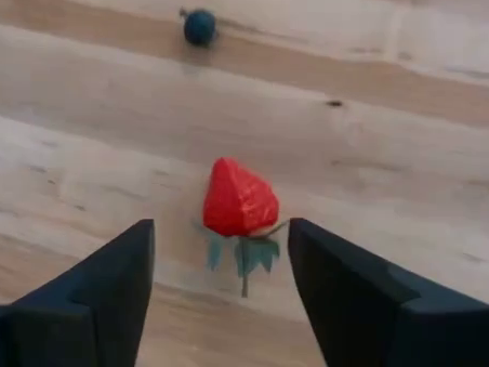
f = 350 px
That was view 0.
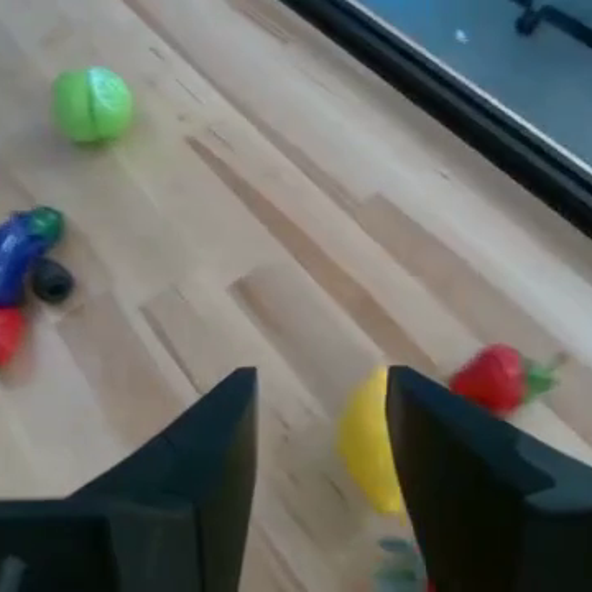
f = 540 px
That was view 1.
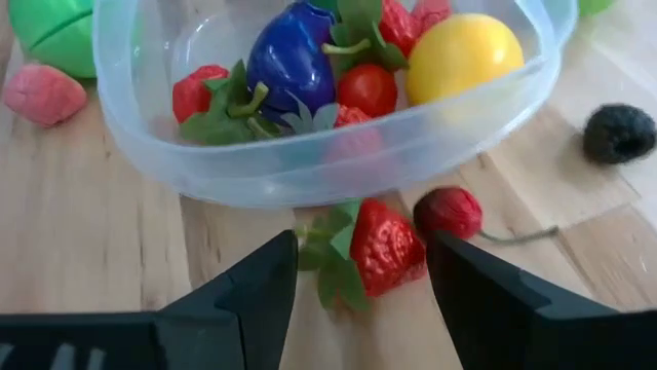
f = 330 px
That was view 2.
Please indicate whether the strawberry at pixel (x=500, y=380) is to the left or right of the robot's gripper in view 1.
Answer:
right
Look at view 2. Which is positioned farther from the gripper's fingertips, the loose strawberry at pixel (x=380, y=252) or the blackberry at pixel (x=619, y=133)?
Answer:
blackberry
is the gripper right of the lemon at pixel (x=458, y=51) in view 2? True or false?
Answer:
false
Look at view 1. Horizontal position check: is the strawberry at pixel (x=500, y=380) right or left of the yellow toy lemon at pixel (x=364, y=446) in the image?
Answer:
right
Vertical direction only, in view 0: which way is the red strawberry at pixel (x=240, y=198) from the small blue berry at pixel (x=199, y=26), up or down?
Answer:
down
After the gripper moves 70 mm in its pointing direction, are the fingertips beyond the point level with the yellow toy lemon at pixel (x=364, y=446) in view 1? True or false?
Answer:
false
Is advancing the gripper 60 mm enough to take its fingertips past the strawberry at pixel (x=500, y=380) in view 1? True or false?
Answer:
false
